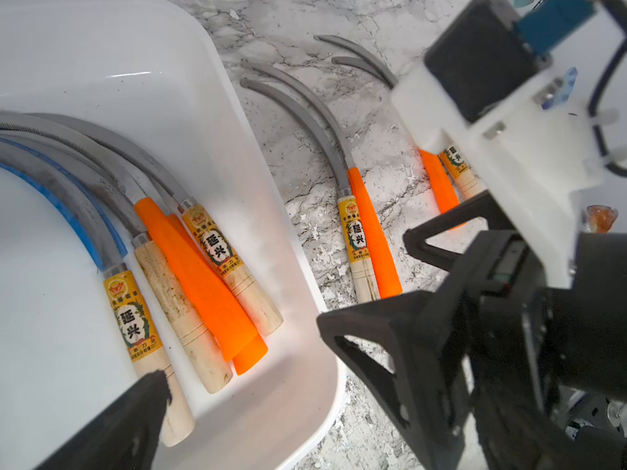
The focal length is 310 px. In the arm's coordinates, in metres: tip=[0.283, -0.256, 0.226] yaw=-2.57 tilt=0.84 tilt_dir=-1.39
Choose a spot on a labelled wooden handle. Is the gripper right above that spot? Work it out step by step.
Labelled wooden handle: pixel (195, 336)
Going straight down, the gripper lands at: (228, 338)
Offset right in the picture ~ -0.024 m
Offset up in the picture ~ 0.003 m
Picture right, in the arm's axes = (cos(yaw), sin(yaw)) = (cos(-2.57), sin(-2.57)) = (-0.841, -0.541)
Picture up, in the arm's axes = (-sin(yaw), cos(yaw)) = (0.541, -0.841)
Move = offset right * picture right + offset up * picture up = -0.024 * (-0.841, -0.541) + 0.003 * (0.541, -0.841) = (0.022, 0.010) m
New position = tip + move = (0.283, -0.256) + (0.022, 0.010) = (0.305, -0.246) m
Length of the move = sqrt(0.022**2 + 0.010**2) = 0.024 m
Lined up (within 0.02 m)? 0.024 >= 0.02, so no
